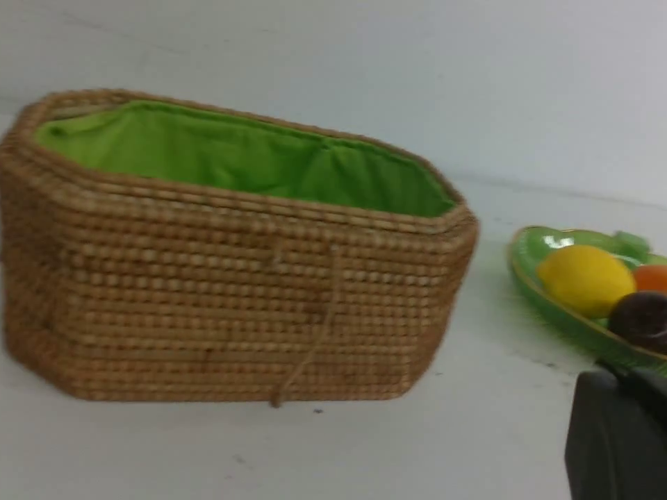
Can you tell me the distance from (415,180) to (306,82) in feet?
1.131

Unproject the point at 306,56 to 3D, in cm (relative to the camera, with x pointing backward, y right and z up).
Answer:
(-73.2, -3.0, 22.4)

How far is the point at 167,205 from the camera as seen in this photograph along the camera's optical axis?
0.298 m

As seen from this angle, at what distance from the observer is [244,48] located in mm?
716

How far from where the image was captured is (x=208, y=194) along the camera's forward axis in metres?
0.307

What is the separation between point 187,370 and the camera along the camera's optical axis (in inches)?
13.64

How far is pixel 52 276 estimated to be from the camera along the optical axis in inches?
12.28

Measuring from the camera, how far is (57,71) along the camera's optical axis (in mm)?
697

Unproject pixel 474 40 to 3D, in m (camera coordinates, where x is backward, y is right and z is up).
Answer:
(-0.759, 0.171, 0.255)

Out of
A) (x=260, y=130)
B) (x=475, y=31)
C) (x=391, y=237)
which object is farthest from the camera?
(x=475, y=31)

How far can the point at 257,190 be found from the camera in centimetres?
47.3

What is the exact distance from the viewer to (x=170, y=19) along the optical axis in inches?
27.18

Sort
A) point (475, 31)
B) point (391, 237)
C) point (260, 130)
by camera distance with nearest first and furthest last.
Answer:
point (391, 237), point (260, 130), point (475, 31)

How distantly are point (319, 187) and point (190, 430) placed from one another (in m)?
0.209

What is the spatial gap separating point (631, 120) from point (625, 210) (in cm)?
13.6

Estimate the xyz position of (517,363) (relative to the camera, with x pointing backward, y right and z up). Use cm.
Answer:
(-46.1, 13.7, -8.5)

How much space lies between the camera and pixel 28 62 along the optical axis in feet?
2.257

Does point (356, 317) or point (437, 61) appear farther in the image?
point (437, 61)

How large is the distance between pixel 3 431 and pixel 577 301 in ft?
1.355

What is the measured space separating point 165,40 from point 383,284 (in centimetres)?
48.8

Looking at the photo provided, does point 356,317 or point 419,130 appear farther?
point 419,130

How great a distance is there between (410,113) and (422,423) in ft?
1.639

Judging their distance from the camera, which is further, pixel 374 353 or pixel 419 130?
pixel 419 130
